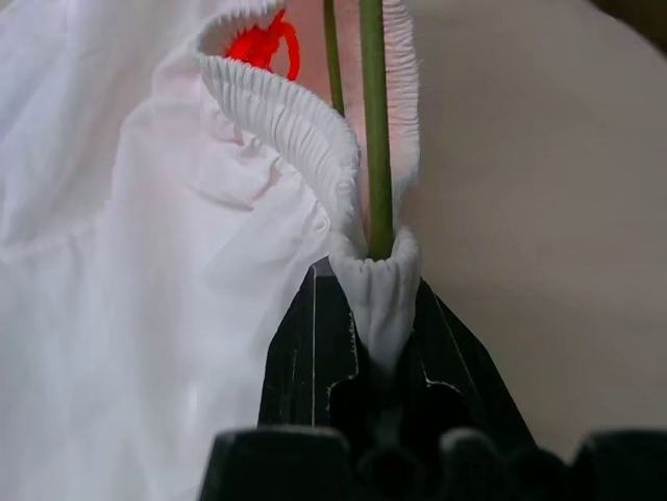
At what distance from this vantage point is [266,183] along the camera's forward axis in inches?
4.46

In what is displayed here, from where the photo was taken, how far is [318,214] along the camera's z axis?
0.319 feet

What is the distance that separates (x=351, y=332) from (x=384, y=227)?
19mm

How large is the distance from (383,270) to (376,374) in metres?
0.016

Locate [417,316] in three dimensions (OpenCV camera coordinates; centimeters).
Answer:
(1.4, 1.1, 6.6)

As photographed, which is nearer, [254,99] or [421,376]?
[421,376]

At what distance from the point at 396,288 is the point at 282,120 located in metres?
0.053

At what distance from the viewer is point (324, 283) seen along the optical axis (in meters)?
0.070

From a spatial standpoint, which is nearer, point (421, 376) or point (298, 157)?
point (421, 376)

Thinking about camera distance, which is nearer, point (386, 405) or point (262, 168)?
point (386, 405)

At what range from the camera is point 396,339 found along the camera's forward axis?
6.4 cm

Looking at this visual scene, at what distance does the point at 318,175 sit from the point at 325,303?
3.1 cm

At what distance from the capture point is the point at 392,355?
0.209 feet

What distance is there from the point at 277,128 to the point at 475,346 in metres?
0.066

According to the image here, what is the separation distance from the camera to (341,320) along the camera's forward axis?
0.064m

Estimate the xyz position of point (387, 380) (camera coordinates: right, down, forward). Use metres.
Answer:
(0.009, 0.020, 0.064)

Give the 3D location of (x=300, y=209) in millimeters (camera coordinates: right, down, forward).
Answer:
(-7, -10, 103)

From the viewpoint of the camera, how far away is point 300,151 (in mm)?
94

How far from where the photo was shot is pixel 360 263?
0.065 m

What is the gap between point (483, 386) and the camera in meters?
0.059

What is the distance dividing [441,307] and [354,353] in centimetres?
1.8
